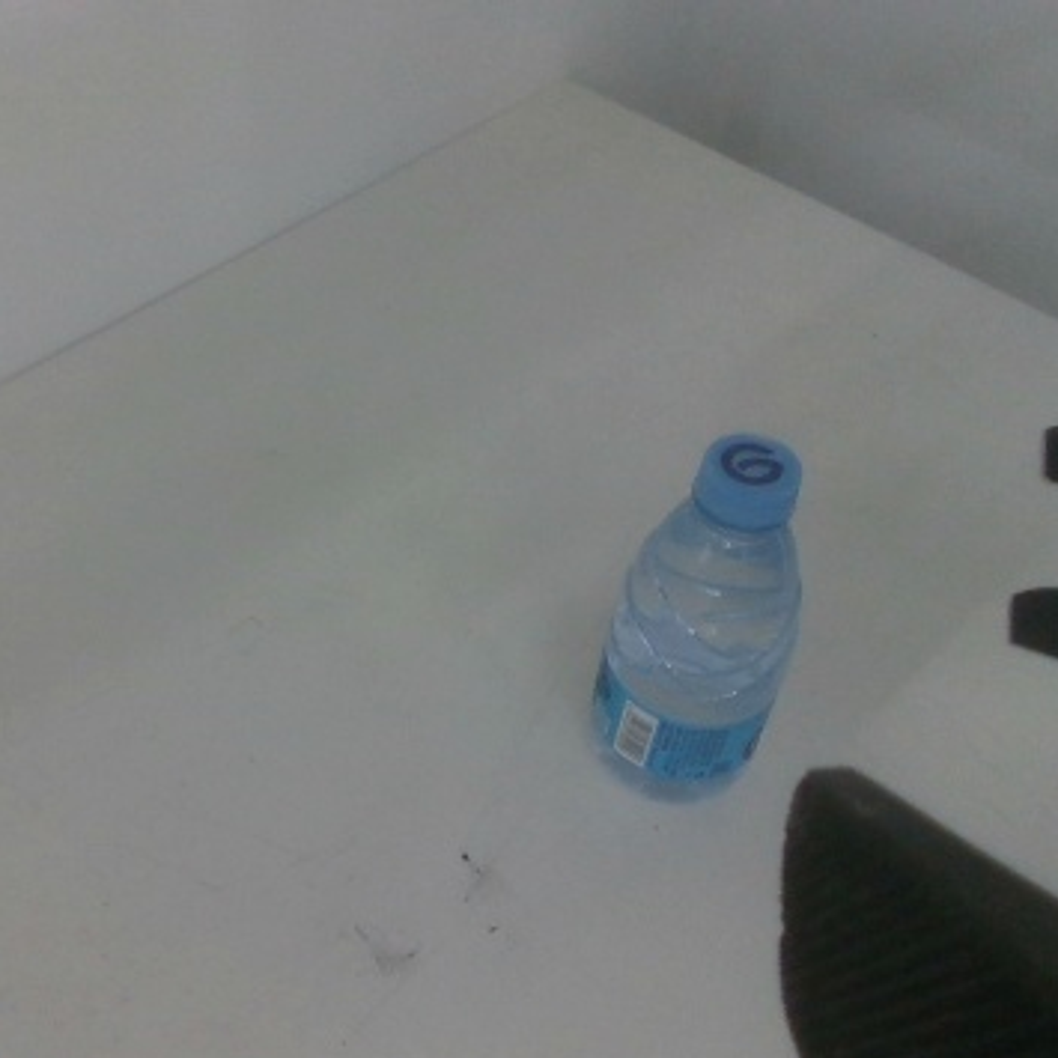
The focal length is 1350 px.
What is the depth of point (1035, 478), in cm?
65.1
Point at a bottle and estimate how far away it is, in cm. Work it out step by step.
Pixel: (698, 651)
Edge pixels: (625, 591), (793, 642)
Size in pixels = sqrt((793 - 625)^2 + (642 - 591)^2) = 176 px
Physical size ≈ 5.8 cm
Depth = focal length * physical size / size in pixels = 1350 * 5.8 / 176 = 44.5 cm
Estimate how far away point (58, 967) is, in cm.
50.1
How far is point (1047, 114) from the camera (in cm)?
82.9
